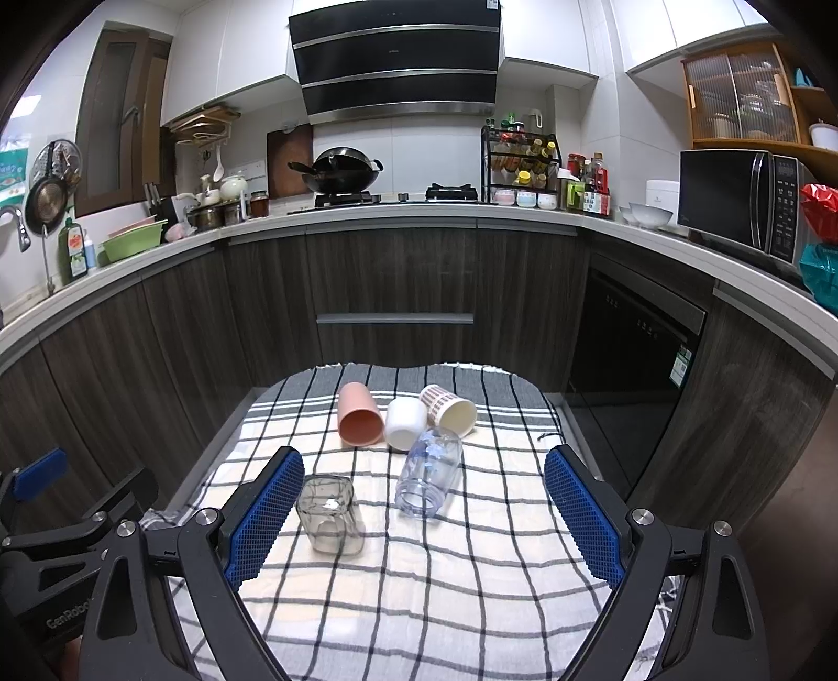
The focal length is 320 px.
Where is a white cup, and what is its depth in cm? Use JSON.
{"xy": [405, 423], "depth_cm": 48.1}
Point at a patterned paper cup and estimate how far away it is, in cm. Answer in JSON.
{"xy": [449, 410], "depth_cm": 50.3}
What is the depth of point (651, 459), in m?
0.624
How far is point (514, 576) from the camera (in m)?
0.304
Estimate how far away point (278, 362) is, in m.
1.307
